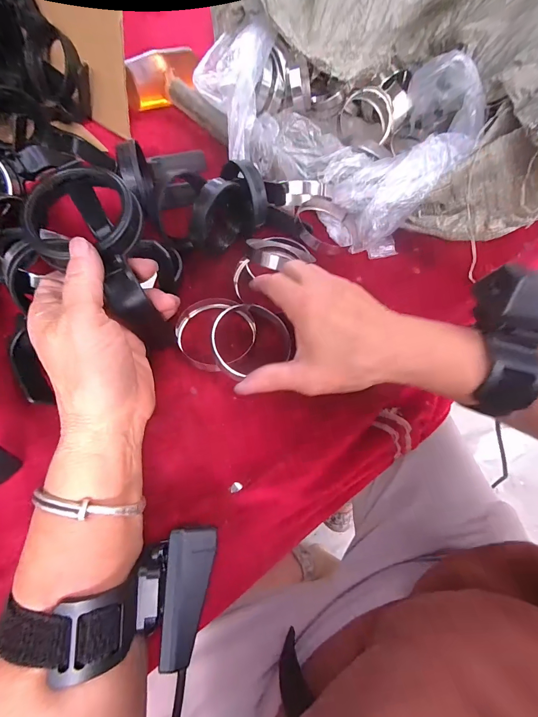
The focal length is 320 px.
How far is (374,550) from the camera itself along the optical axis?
344 mm

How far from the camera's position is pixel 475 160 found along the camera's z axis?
0.318 m

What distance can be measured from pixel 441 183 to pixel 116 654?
443 mm

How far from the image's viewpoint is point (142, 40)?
598 mm

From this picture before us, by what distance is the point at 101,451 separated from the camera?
0.174m

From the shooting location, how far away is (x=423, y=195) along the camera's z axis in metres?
0.331

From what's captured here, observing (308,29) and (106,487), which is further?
(308,29)

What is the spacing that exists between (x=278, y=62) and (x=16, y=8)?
0.317 m

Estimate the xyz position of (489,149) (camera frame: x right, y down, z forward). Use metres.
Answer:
(0.216, -0.205, 0.318)

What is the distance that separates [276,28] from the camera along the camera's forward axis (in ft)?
1.204

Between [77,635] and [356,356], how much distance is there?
207mm

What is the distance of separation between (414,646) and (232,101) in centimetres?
50.5

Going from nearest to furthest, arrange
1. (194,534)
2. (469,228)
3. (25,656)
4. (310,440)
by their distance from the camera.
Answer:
(25,656), (194,534), (310,440), (469,228)

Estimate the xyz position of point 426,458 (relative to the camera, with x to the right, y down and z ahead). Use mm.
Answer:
(174, 111, 360)

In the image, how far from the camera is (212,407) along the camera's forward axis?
276mm

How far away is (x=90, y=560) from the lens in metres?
0.163

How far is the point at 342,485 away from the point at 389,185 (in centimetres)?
30.6

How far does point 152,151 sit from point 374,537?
543mm

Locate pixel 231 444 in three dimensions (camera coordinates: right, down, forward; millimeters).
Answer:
(-30, 69, 263)

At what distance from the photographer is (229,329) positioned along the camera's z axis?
30.3cm

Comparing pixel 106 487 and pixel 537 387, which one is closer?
pixel 106 487

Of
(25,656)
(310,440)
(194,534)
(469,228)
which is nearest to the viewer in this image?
(25,656)

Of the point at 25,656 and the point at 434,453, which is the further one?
the point at 434,453
